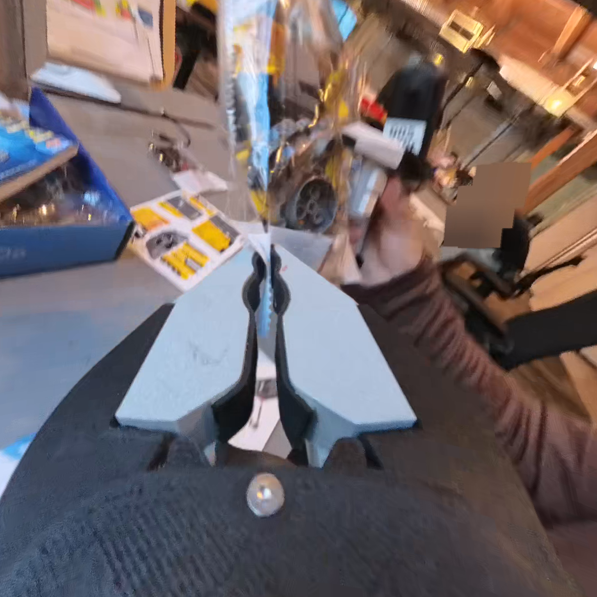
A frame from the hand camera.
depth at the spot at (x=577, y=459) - 15 inches
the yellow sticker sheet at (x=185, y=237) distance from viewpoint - 16 inches
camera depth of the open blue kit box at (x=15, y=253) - 9 inches
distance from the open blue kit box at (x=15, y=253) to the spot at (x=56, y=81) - 17 inches
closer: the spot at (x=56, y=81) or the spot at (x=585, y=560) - the spot at (x=585, y=560)
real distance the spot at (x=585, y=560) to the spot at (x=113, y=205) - 20 inches
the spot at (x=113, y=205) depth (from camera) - 11 inches
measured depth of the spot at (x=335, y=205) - 6 inches
